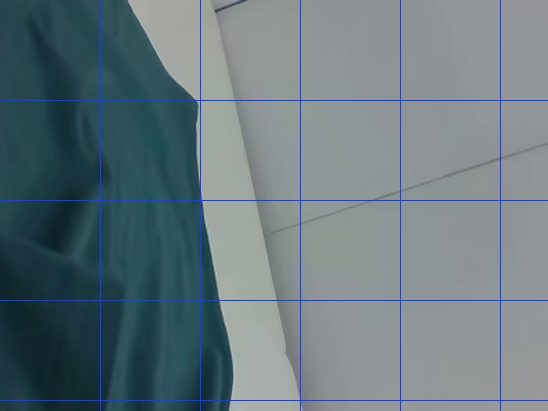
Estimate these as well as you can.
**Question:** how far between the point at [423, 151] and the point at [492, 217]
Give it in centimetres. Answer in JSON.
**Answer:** {"value_cm": 13.0}

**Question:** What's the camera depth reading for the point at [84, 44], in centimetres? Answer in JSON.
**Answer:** {"value_cm": 56.5}

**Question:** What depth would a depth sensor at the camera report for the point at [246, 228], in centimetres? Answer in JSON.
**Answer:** {"value_cm": 99.2}

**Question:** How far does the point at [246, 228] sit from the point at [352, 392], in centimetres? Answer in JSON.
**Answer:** {"value_cm": 23.0}

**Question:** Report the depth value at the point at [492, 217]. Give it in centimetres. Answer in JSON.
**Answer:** {"value_cm": 103.7}

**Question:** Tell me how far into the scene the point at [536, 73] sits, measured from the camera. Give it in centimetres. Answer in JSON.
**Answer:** {"value_cm": 110.8}

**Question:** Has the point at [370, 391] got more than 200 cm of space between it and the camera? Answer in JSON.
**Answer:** {"value": false}

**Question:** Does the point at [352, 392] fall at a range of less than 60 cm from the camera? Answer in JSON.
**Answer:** {"value": false}

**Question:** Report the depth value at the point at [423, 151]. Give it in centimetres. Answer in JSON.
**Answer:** {"value_cm": 110.3}

